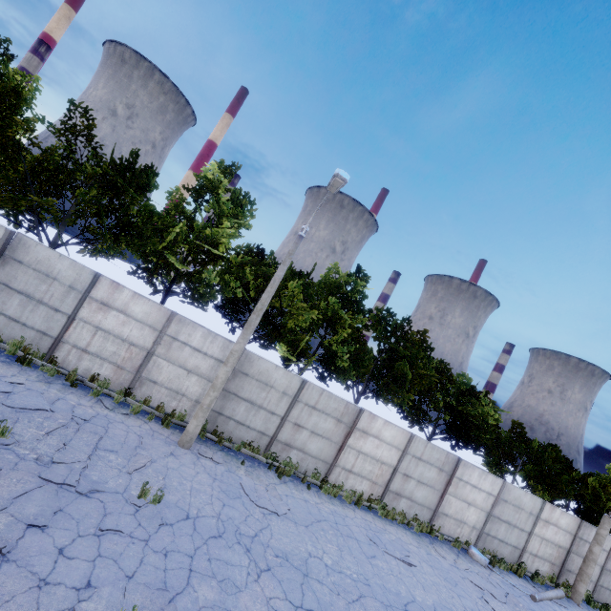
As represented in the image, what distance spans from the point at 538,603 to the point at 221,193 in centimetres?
2375

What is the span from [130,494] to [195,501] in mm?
1727

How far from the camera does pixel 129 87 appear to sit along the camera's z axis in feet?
234

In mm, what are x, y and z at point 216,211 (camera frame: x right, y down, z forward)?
(-4303, -4533, 14727)

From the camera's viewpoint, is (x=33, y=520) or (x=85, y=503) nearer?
(x=33, y=520)

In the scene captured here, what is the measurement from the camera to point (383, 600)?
27.8 feet

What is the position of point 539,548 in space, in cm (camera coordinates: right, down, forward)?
(1261, 1307, 1644)

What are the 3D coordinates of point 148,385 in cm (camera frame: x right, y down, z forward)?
(-615, 312, 1197)

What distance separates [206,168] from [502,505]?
23.1 meters

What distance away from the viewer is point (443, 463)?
15.0 metres

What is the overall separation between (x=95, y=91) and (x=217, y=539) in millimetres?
95850

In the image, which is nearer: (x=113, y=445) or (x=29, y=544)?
(x=29, y=544)

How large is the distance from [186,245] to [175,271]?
140 centimetres

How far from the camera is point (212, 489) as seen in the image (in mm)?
9211

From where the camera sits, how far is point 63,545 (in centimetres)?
551

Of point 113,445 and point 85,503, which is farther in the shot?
point 113,445

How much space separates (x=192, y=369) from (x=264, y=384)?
9.81 ft

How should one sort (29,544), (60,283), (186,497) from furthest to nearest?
1. (60,283)
2. (186,497)
3. (29,544)

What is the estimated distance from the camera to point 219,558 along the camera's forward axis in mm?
6988

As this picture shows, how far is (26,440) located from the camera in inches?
287

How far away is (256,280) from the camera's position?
16.4m

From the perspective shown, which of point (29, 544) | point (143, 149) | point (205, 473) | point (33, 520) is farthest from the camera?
point (143, 149)

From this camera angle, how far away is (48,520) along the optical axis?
18.9 feet
